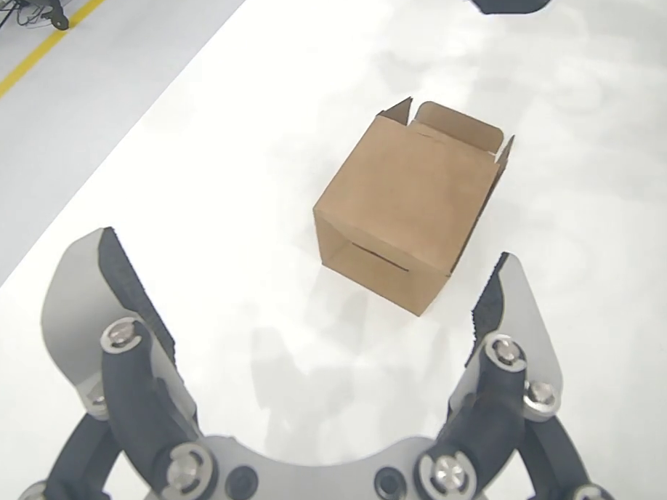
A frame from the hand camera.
What gripper opening do I need for the carton? [mm] Leave out the unit.
81
